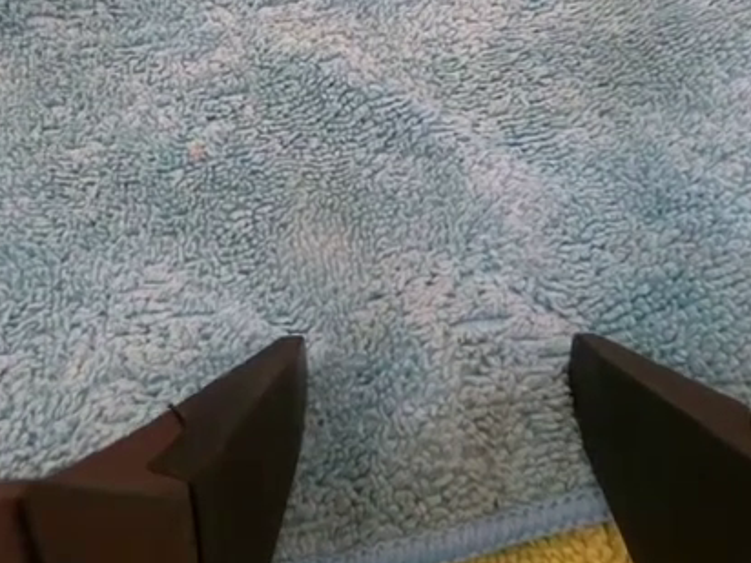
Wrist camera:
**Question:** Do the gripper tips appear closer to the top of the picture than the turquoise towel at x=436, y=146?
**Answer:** no

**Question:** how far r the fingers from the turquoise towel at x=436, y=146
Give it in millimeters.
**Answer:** around 57 mm

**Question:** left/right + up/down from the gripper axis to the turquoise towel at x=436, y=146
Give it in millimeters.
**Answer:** 3 mm right and 30 mm up

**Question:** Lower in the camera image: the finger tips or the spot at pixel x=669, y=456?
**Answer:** the spot at pixel x=669, y=456

